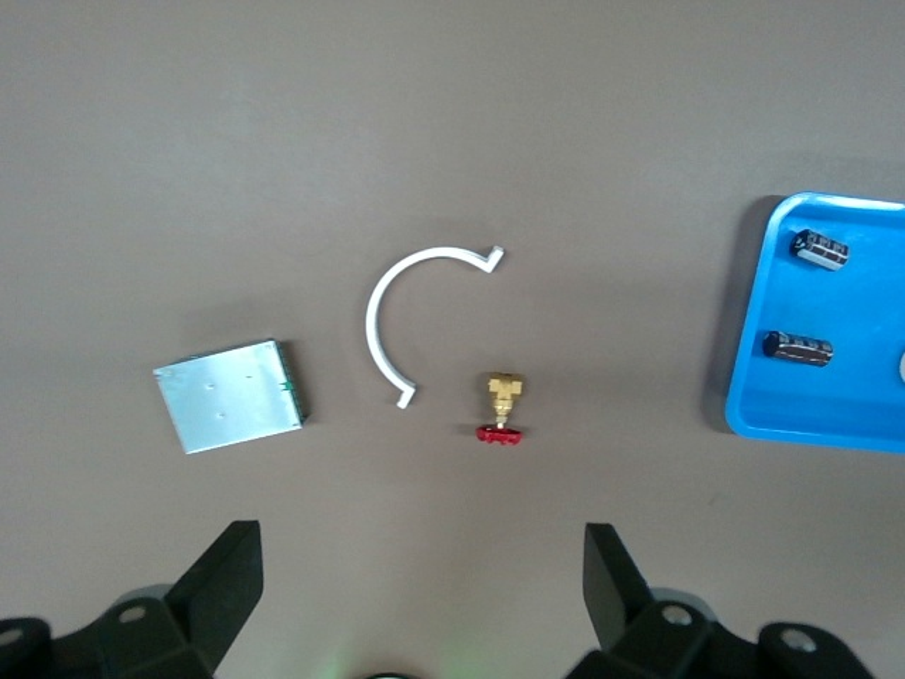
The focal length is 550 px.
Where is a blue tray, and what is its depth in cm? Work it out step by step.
Location: (846, 403)
Edges: (813, 444), (838, 196)
Apparent size = sqrt((838 - 813)^2 + (444 - 196)^2) = 249 px
Actual size: about 26.5 cm
Depth = focal length * actual size / apparent size = 550 * 26.5 / 249 = 58.5 cm
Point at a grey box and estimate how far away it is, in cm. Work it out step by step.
Location: (228, 396)
Edges: (169, 410), (291, 382)
Apparent size = sqrt((291 - 169)^2 + (410 - 382)^2) = 125 px
Actual size: about 13.6 cm
Depth = focal length * actual size / apparent size = 550 * 13.6 / 125 = 59.8 cm
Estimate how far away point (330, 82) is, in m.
0.540
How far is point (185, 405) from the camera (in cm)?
57.8
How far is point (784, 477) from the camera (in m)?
0.646
